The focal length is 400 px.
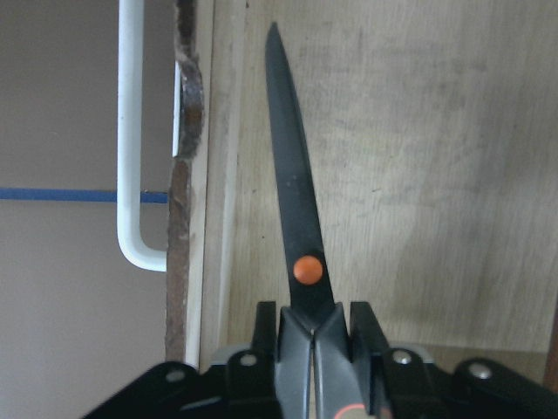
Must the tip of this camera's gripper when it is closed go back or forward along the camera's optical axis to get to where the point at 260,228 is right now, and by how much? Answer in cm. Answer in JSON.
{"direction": "forward", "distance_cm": 7.0}

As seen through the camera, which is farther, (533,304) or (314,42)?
(533,304)

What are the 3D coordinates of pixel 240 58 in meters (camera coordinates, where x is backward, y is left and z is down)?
(-0.209, 0.022, -0.077)

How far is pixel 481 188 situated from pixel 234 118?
14.5cm

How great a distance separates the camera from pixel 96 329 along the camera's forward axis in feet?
1.191

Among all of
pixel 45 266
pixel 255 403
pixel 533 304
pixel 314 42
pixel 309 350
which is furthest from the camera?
pixel 45 266

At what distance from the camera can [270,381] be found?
0.103 metres

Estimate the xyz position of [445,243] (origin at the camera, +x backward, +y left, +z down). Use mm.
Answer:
(-236, -95, 21)

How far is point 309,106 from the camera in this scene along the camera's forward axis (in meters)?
0.223

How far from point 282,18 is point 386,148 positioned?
0.091 m

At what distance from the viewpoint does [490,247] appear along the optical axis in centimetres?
23.7

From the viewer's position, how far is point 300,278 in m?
0.138

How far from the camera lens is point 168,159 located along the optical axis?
1.143ft

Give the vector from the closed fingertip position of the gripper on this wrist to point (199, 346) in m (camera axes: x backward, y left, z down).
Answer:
(-0.036, 0.052, 0.008)

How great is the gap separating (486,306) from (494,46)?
149 millimetres

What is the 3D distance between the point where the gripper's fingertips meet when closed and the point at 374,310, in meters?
0.089

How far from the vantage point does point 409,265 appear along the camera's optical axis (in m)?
0.236

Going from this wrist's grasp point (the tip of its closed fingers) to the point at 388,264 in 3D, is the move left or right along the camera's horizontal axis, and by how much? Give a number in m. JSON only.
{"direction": "right", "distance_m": 0.050}

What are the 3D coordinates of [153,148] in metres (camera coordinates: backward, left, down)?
(-0.346, 0.111, -0.051)

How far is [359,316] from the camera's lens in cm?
14.5

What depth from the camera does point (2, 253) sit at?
1.143ft

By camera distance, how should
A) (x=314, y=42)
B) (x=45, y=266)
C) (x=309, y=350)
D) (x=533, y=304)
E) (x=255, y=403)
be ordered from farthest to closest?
1. (x=45, y=266)
2. (x=533, y=304)
3. (x=314, y=42)
4. (x=309, y=350)
5. (x=255, y=403)

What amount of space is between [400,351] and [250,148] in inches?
5.59

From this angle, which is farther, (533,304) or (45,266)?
(45,266)

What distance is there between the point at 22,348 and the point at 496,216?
1.311ft

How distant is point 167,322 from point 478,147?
18.9 centimetres

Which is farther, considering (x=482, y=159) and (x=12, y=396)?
(x=12, y=396)
